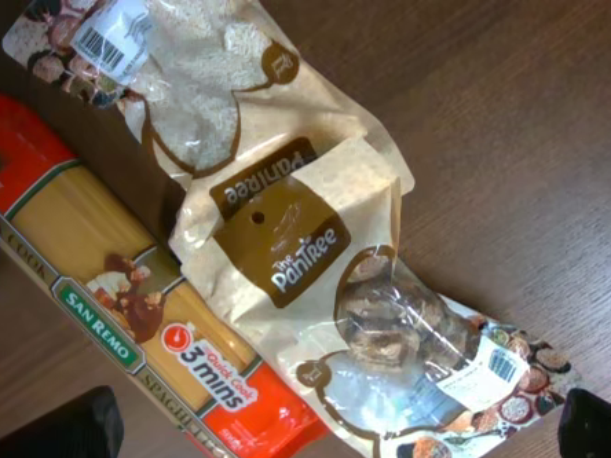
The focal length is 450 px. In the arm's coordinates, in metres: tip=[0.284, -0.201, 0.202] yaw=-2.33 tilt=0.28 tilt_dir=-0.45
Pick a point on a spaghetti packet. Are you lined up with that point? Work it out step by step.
Spaghetti packet: pixel (10, 173)
Spot straight below the gripper: (368, 261)
Gap right in the image ≈ -0.230 m
Gap up in the image ≈ 0.051 m
Image right, in the arm's axes = (cos(yaw), sin(yaw)) = (cos(-2.33), sin(-2.33)) = (-0.688, -0.725)
Image up, in the arm's axes = (-sin(yaw), cos(yaw)) = (0.725, -0.688)
Move = gap right × image right + gap up × image up = -0.230 × (-0.688, -0.725) + 0.051 × (0.725, -0.688) = (0.195, 0.132) m
Target = tip + move = (0.284, -0.201) + (0.195, 0.132) = (0.479, -0.069) m
Distance to move = √(0.195² + 0.132²) = 0.235 m
Lined up (within 0.02 m)? 0.235 ≥ 0.02, so no
